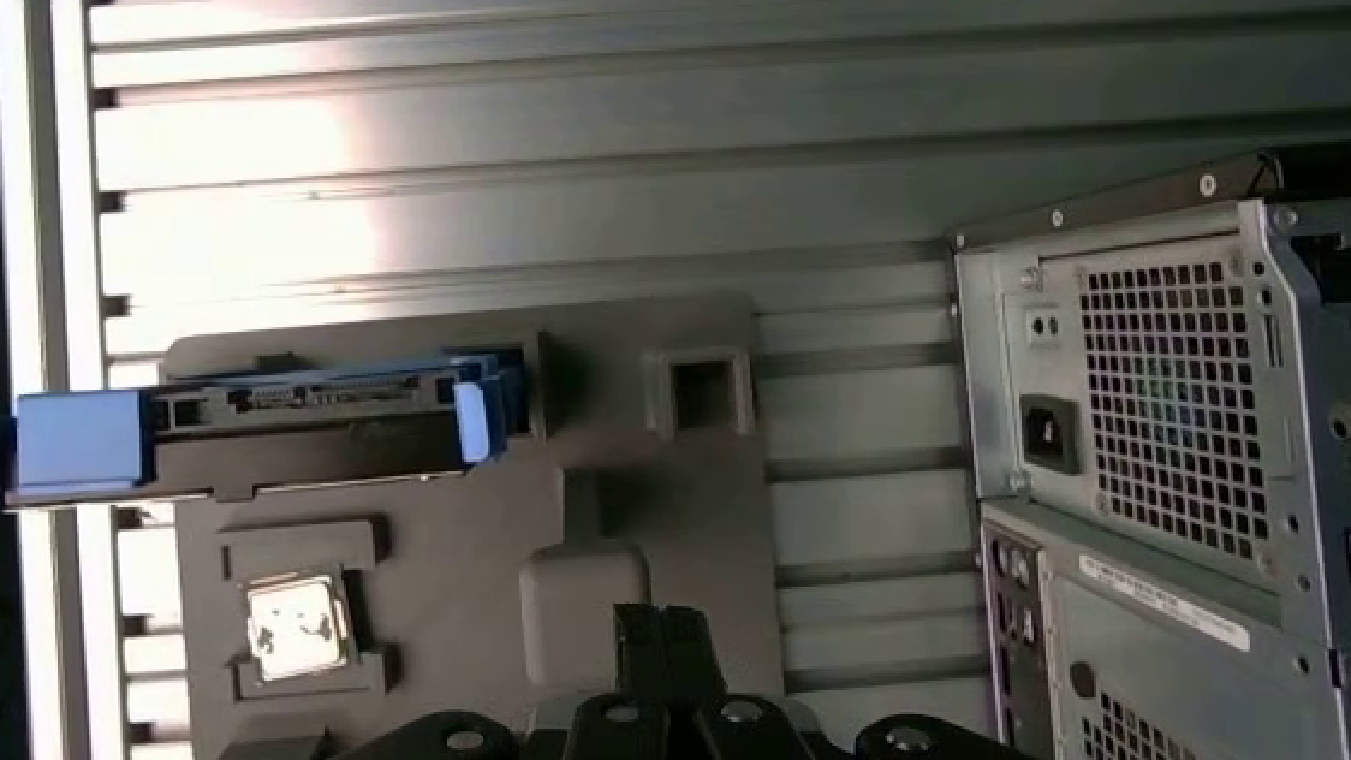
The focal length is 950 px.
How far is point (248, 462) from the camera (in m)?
0.202
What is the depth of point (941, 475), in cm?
36.1
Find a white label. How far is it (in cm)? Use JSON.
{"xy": [1102, 573], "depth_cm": 26.8}
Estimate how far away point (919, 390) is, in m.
0.362
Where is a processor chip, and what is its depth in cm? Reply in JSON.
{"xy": [299, 633], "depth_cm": 33.4}
